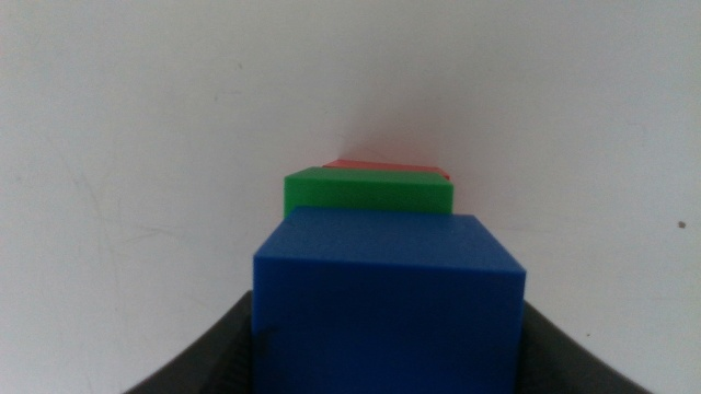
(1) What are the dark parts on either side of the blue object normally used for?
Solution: Gripping and holding objects
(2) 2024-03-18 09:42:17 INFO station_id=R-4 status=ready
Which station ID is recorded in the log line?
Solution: R-4
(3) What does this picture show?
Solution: A blue block between dark gripper fingers is seen from above, with a green block and a red block partly visible behind it on a scuffed white surface.
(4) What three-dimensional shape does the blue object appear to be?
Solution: Cube
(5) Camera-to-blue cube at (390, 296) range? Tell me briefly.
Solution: 3.7 inches or so.
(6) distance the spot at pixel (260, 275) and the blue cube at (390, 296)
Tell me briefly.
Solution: Best guess: 1.0 inches.
